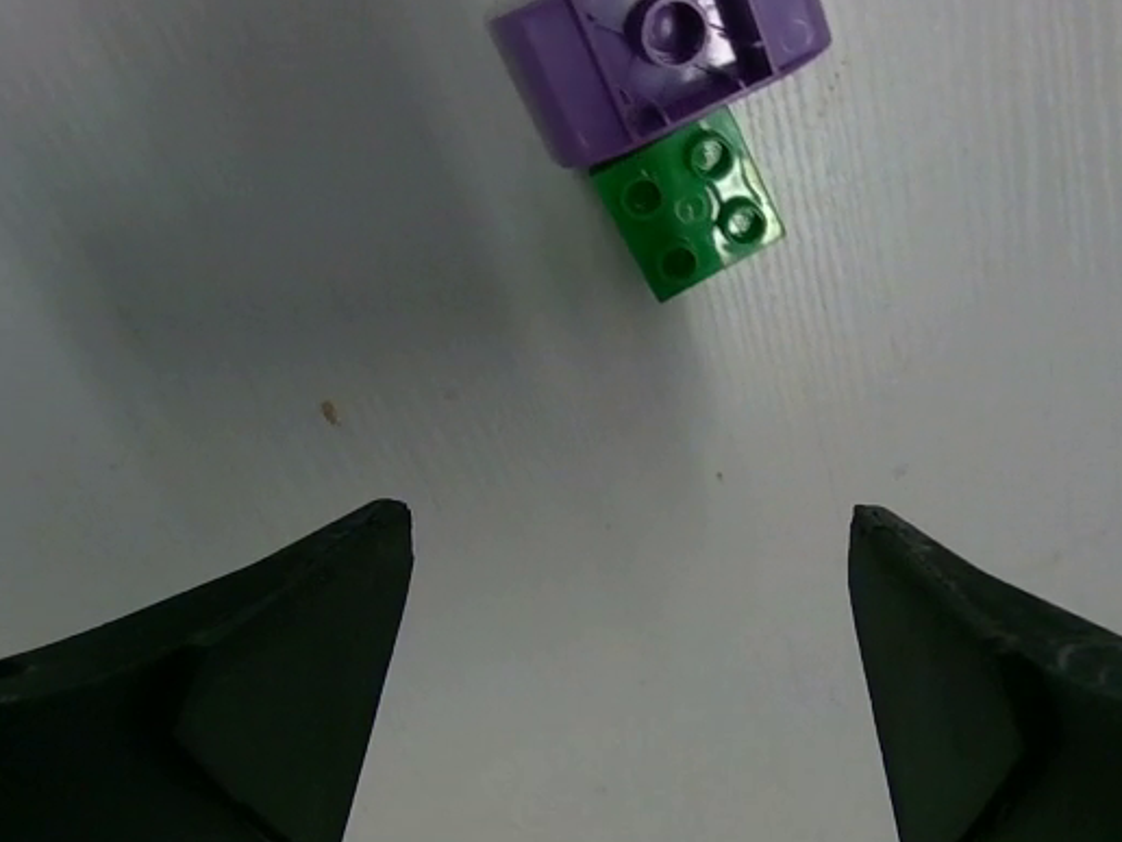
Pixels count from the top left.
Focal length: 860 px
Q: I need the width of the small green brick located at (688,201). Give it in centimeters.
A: Best guess: 3.1 cm.
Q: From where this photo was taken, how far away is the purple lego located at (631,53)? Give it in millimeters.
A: 162 mm or so.
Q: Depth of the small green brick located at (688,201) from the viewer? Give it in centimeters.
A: Its depth is about 17.8 cm.
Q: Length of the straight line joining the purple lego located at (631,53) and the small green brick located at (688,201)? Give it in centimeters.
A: About 3.1 cm, straight-line.
